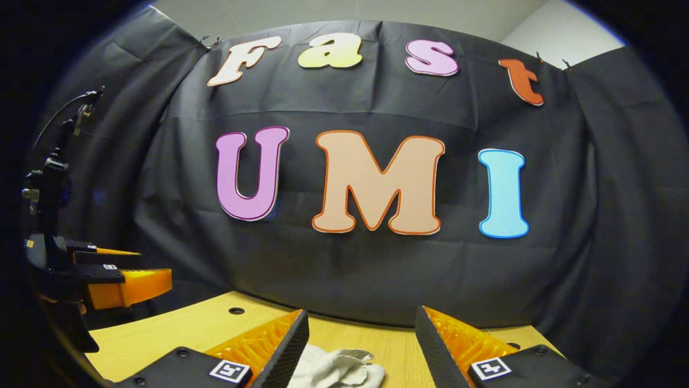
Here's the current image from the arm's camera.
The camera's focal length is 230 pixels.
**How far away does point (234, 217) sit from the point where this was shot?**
688 mm from the camera.

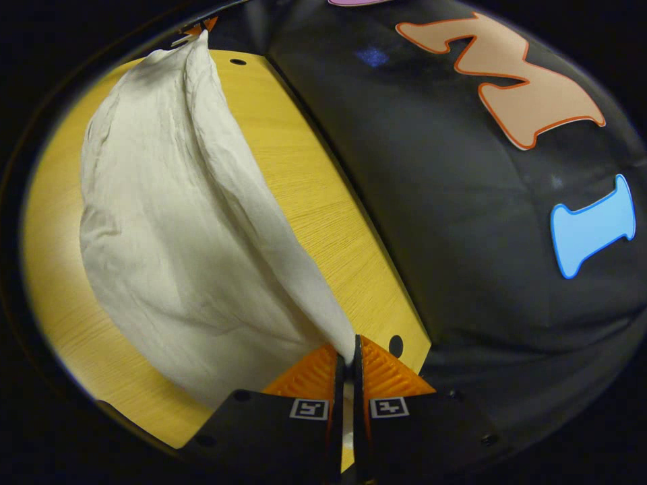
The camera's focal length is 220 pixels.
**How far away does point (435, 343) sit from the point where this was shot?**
497 mm from the camera.

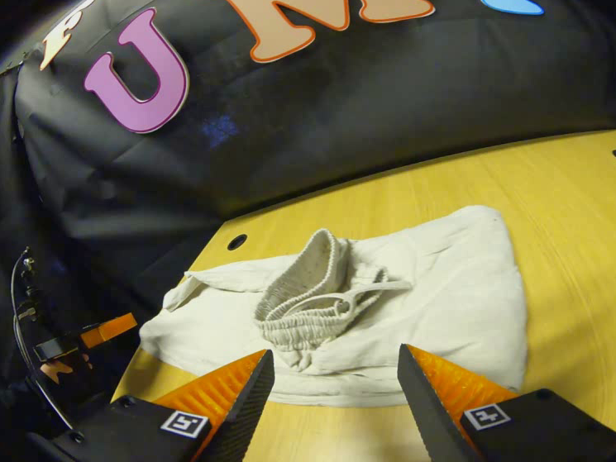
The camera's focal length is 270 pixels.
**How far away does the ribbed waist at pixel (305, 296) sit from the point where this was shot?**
270 mm from the camera.

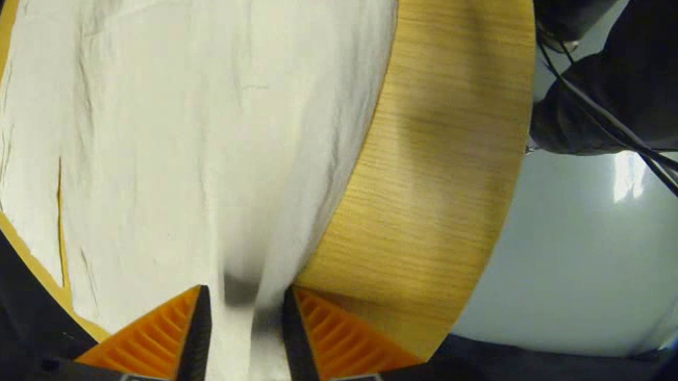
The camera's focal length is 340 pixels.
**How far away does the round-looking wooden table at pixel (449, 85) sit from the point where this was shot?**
110 mm from the camera.

